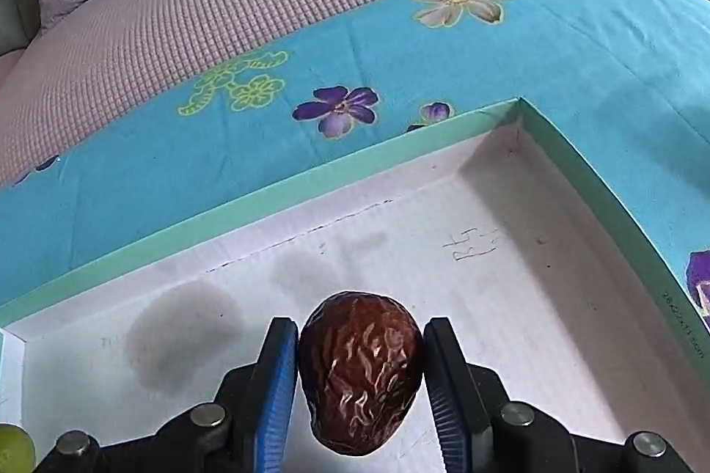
Question: Is the width of the wrinkled brown date at (360, 372) above 2 inches? Write 1 for yes and 0 for no.
Answer: 0

Question: Camera-to-wrinkled brown date at (360, 372) range? Answer in inches.
Answer: about 3.9 inches

